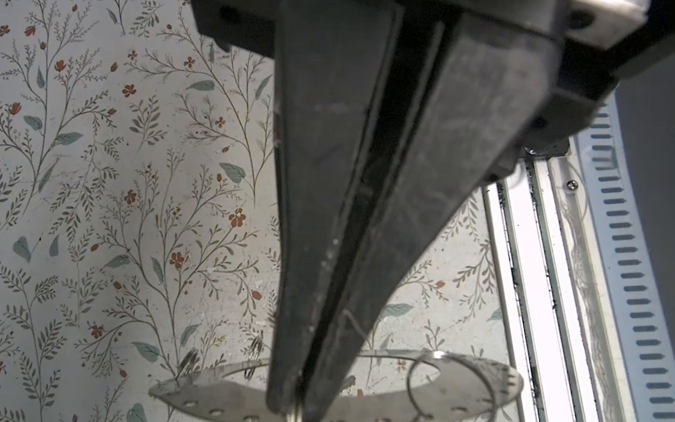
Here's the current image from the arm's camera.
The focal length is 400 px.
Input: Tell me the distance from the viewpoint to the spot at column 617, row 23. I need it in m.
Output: approximately 0.088 m
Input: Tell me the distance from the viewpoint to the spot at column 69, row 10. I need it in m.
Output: approximately 0.503 m
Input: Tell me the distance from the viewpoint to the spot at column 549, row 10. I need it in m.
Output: approximately 0.078 m
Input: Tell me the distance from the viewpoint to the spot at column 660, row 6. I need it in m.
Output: approximately 0.089 m
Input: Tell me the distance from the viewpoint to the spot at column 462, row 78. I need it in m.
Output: approximately 0.074 m
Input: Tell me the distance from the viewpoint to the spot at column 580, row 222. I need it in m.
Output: approximately 0.411 m
